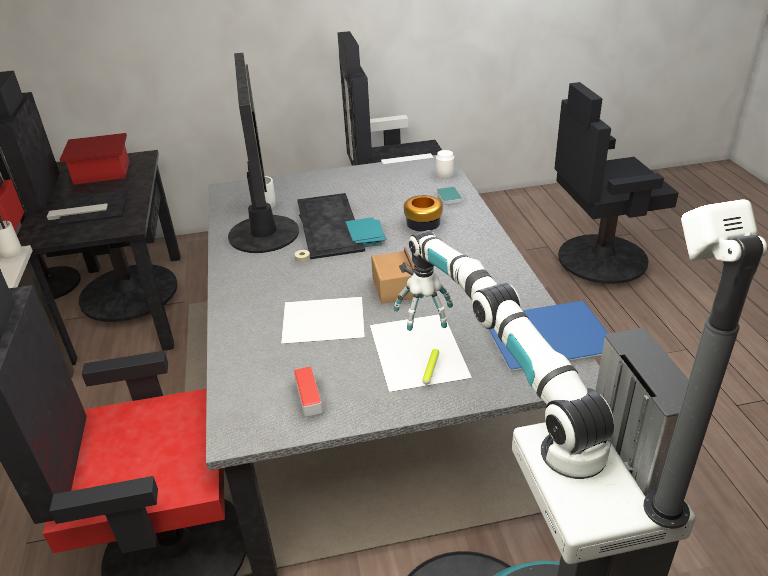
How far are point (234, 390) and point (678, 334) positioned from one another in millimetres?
2392

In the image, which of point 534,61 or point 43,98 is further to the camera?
point 534,61

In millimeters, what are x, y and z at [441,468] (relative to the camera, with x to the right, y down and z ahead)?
(242, 760, 2884)

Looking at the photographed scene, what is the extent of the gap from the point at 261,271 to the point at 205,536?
1.06m

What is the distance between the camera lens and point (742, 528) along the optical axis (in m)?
2.60

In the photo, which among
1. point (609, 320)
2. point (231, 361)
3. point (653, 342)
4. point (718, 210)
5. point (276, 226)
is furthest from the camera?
point (609, 320)

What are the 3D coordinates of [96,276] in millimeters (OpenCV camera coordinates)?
(-1783, -71, 4246)

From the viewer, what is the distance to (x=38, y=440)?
6.441 feet

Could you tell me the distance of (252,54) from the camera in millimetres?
4060

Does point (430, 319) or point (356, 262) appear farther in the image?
point (356, 262)

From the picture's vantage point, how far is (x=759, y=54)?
15.488 ft

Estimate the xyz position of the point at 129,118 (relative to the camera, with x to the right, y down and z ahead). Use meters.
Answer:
(-1.533, -1.021, 4.123)

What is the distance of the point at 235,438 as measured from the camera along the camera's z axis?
2.10m

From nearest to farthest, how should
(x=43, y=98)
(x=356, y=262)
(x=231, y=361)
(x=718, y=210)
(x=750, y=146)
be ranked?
(x=718, y=210), (x=231, y=361), (x=356, y=262), (x=43, y=98), (x=750, y=146)

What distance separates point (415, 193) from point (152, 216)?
1.43 meters

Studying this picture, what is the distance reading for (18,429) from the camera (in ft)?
6.08

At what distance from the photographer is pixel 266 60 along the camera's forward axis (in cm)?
409.6

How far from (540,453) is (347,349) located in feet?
3.31

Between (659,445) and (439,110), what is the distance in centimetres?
345.8

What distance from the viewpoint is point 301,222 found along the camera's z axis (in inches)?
125.30

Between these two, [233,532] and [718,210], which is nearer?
[718,210]

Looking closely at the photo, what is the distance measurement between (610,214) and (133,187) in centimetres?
253.0

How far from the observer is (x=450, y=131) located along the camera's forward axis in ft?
15.08
